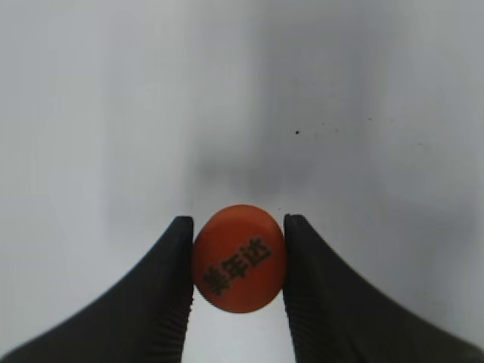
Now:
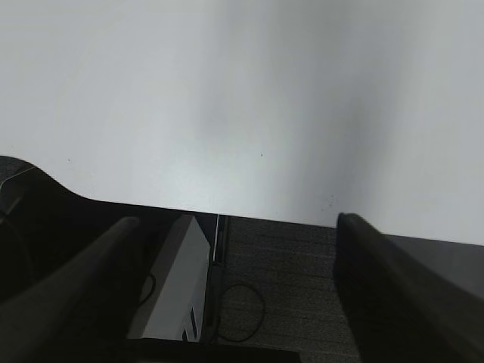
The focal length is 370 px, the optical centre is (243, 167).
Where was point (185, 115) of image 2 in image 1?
out of view
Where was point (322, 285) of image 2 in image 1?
out of view
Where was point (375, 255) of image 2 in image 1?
on the gripper
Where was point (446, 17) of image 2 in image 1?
out of view
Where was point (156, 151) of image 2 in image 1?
out of view
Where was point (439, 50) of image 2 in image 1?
out of view
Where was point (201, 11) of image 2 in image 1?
out of view
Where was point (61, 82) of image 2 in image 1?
out of view
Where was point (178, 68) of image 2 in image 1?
out of view
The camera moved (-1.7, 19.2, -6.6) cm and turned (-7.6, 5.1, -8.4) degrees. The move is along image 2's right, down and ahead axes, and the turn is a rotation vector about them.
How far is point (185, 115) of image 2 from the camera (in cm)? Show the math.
Same point in image 1: out of view, so can't triangulate
Depth by eye ≈ 24.8 cm
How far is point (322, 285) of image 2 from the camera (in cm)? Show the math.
Same point in image 1: out of view, so can't triangulate
Depth by eye ≈ 98.0 cm
